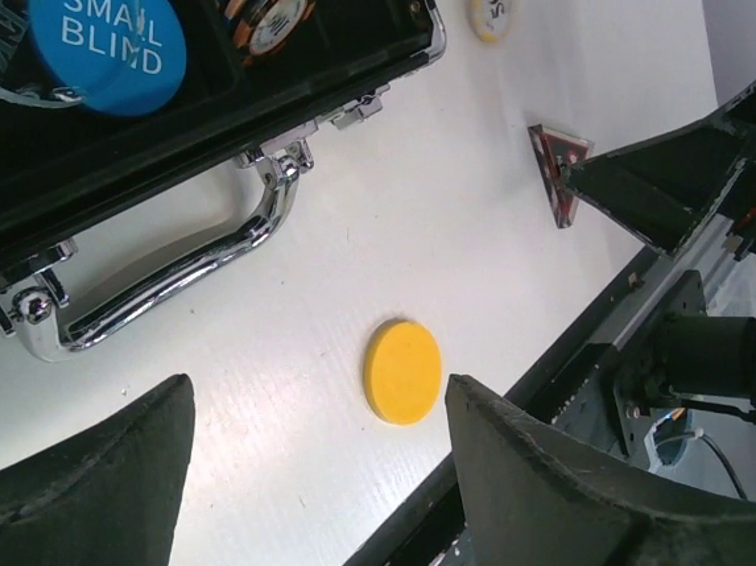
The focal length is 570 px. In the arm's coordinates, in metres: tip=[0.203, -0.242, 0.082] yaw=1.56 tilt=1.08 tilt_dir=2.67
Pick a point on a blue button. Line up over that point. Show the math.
Blue button: at (111, 46)
Where the gripper would land: (189, 372)
Error right in the picture ≈ -0.037 m
Error up in the picture ≈ 0.102 m
Picture right, in the arm's axes = (cos(yaw), sin(yaw)) = (cos(1.56), sin(1.56)) = (0.011, 1.000)
Picture up, in the arm's axes = (-sin(yaw), cos(yaw)) = (-1.000, 0.011)
Move = error right × picture right + error up × picture up = -0.037 × (0.011, 1.000) + 0.102 × (-1.000, 0.011) = (-0.102, -0.036) m
New position = tip + move = (0.203, -0.242) + (-0.102, -0.036) = (0.101, -0.278) m
Length of the move = √((-0.102)² + (-0.036)²) = 0.108 m
Lined up already (within 0.02 m)? 0.108 ≥ 0.02, so no
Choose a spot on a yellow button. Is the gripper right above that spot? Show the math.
Yellow button: at (403, 372)
Where the gripper would land: (189, 372)
Error right in the picture ≈ 0.108 m
Error up in the picture ≈ -0.005 m
Picture right, in the arm's axes = (cos(yaw), sin(yaw)) = (cos(1.56), sin(1.56)) = (0.011, 1.000)
Picture up, in the arm's axes = (-sin(yaw), cos(yaw)) = (-1.000, 0.011)
Move = error right × picture right + error up × picture up = 0.108 × (0.011, 1.000) + (-0.005) × (-1.000, 0.011) = (0.006, 0.108) m
New position = tip + move = (0.203, -0.242) + (0.006, 0.108) = (0.209, -0.134) m
Length of the move = √(0.006² + 0.108²) = 0.108 m
Lined up (within 0.02 m)? 0.108 ≥ 0.02, so no
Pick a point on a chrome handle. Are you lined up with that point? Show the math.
Chrome handle: at (53, 342)
Where the gripper would land: (189, 372)
Error right in the picture ≈ -0.052 m
Error up in the picture ≈ 0.011 m
Picture right, in the arm's axes = (cos(yaw), sin(yaw)) = (cos(1.56), sin(1.56)) = (0.011, 1.000)
Picture up, in the arm's axes = (-sin(yaw), cos(yaw)) = (-1.000, 0.011)
Move = error right × picture right + error up × picture up = -0.052 × (0.011, 1.000) + 0.011 × (-1.000, 0.011) = (-0.012, -0.052) m
New position = tip + move = (0.203, -0.242) + (-0.012, -0.052) = (0.191, -0.294) m
Length of the move = √((-0.012)² + (-0.052)²) = 0.053 m
Lined up (within 0.02 m)? 0.053 ≥ 0.02, so no
